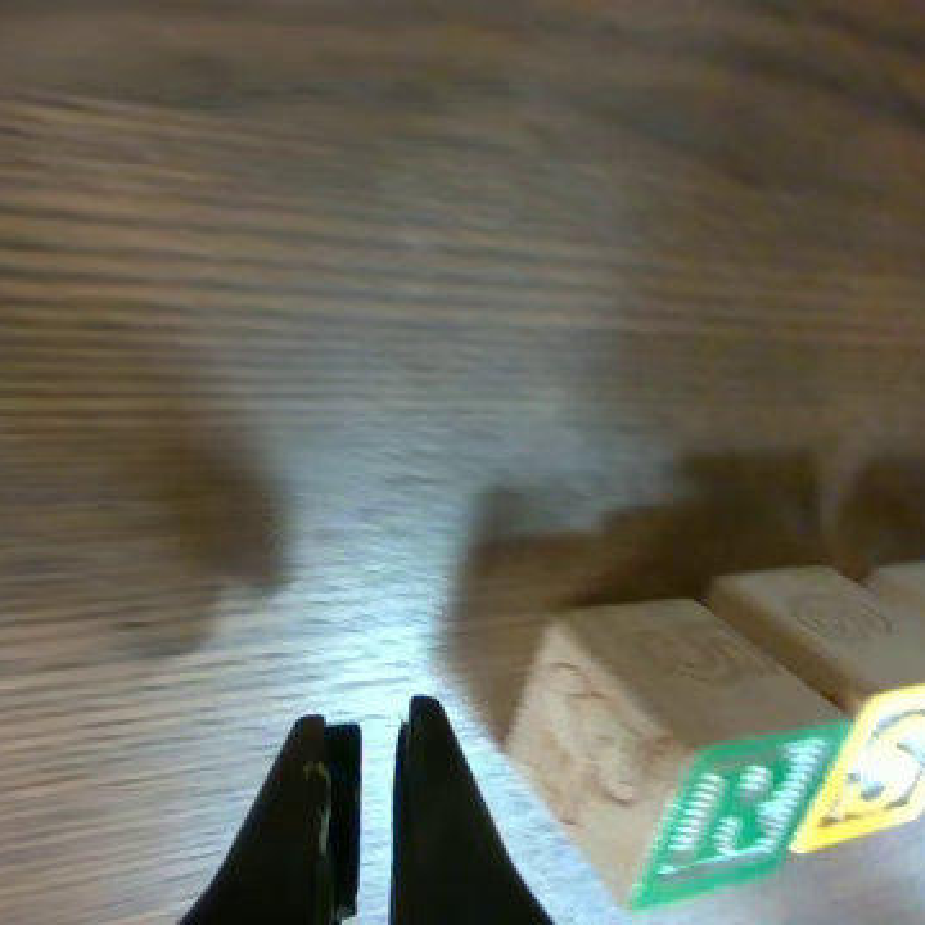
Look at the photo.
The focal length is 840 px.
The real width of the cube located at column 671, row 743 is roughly 4.4 centimetres.
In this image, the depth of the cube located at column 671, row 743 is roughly 10.3 centimetres.
